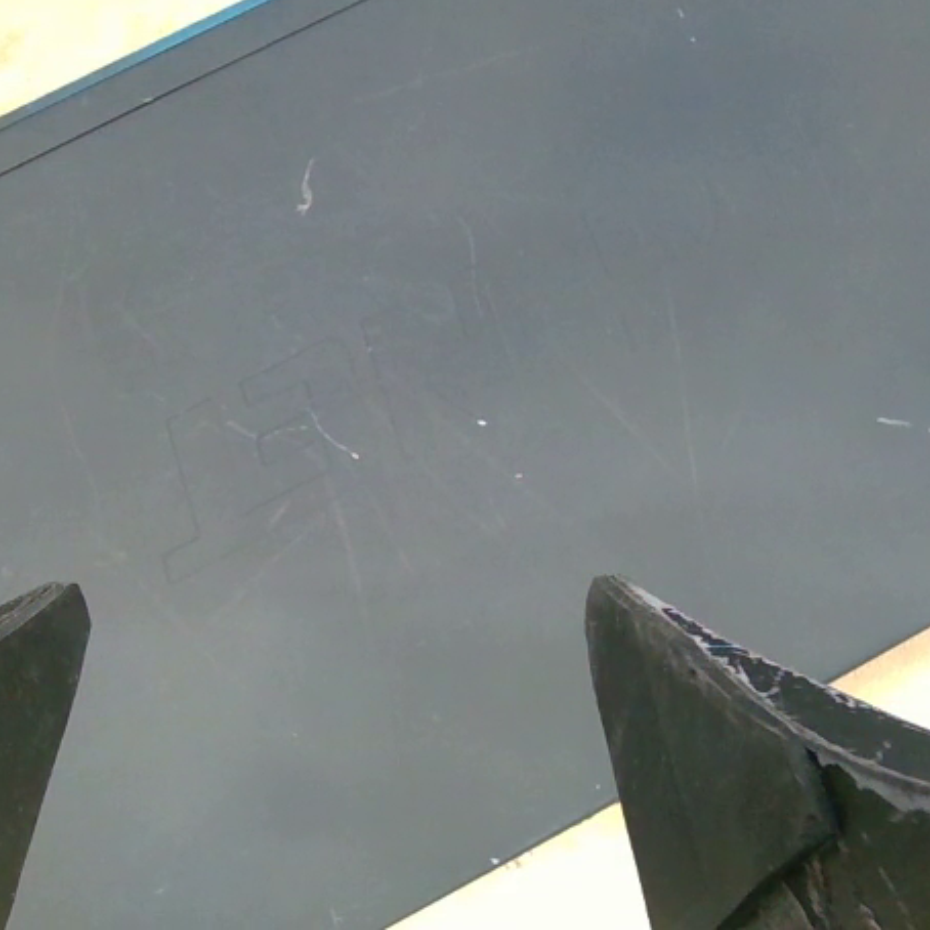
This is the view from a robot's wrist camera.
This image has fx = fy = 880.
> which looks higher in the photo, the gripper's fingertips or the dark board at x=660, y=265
the dark board at x=660, y=265
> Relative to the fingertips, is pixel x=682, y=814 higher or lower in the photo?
lower
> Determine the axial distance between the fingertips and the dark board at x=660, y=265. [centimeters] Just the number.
15.5
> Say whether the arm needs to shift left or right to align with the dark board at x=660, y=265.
right
